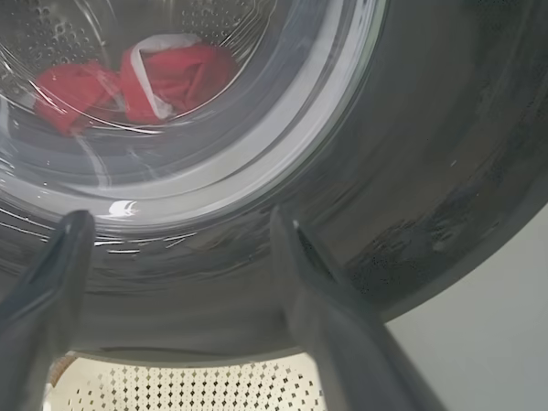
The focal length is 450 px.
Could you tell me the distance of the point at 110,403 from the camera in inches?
18.54

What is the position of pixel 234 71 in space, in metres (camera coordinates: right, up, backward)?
(-0.033, 0.114, -0.380)

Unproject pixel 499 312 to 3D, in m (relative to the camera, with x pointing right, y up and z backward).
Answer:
(0.352, -0.169, -0.794)

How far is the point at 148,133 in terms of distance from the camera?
376mm

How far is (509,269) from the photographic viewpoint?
890 millimetres

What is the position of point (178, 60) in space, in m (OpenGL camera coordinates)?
(-0.084, 0.129, -0.386)

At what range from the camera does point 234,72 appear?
14.97 inches

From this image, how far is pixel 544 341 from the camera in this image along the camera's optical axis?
75.8 cm

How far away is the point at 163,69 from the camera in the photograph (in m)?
0.38

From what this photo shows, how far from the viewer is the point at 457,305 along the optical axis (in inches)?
31.01

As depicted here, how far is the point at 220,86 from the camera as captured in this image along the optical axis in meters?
0.39

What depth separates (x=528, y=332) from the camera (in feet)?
2.53
